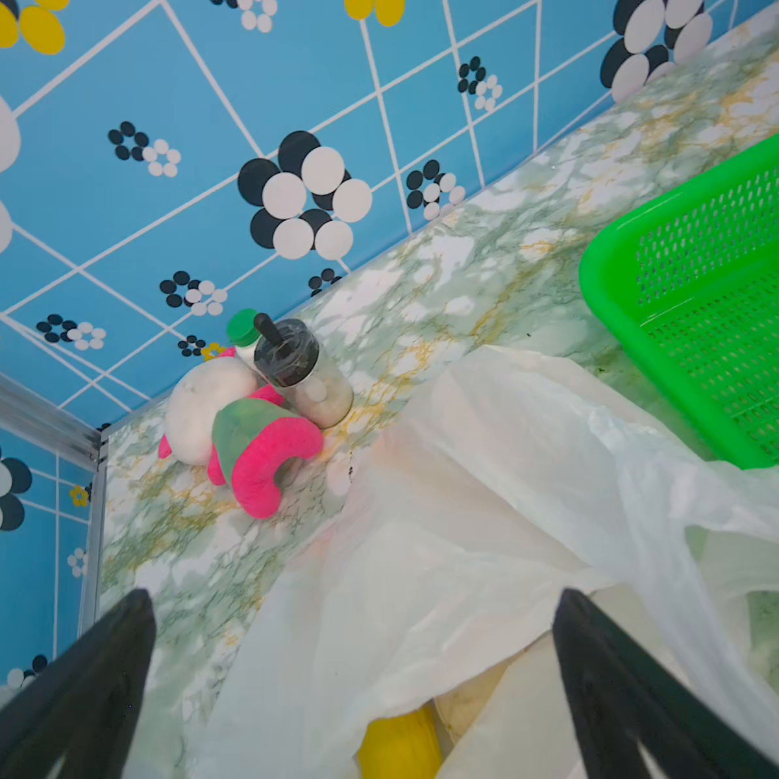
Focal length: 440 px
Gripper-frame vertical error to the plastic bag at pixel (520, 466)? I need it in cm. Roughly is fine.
Down by 8 centimeters.
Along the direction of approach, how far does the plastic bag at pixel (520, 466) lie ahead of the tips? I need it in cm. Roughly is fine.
14 centimeters.
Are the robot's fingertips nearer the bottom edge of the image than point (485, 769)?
No.
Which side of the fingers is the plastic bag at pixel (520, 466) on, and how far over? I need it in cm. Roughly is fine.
Right by 10 centimeters.
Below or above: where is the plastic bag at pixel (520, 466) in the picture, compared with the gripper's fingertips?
Above.
